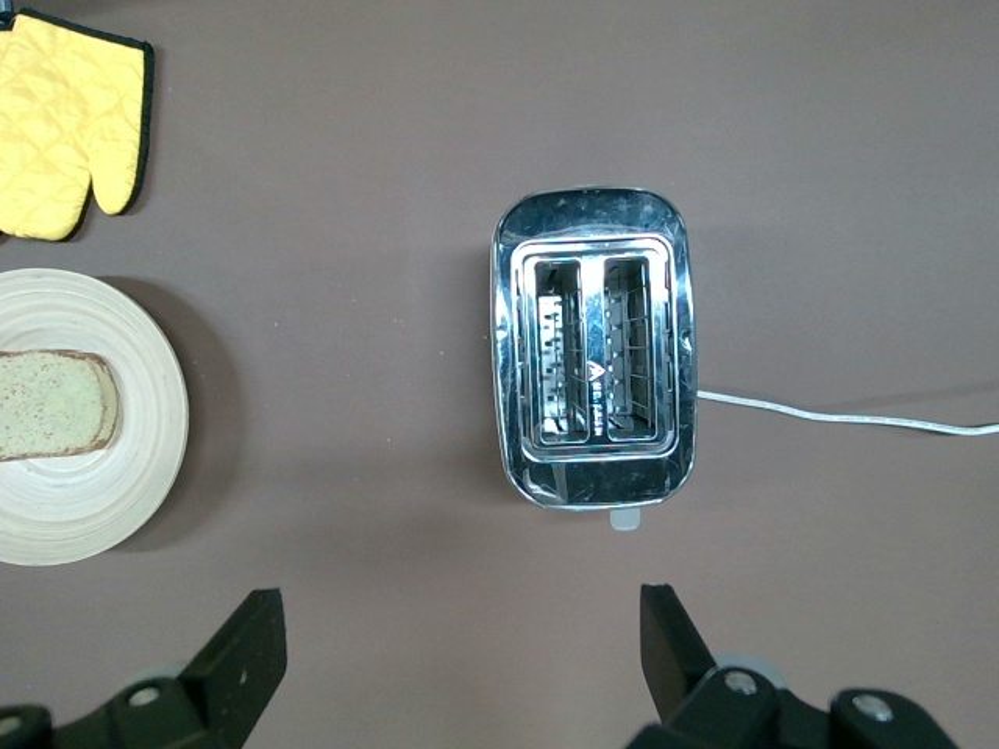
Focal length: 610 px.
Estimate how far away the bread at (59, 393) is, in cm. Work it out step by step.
Real size ≈ 10.4 cm
Edge pixels: (59, 351), (59, 454)
Size in pixels = 454 - 351 = 103 px
Distance from the camera = focal length × real size / size in pixels = 610 × 10.4 / 103 = 61.6 cm
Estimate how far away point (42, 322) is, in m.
0.634
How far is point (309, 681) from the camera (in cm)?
66.5
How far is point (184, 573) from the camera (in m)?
0.665
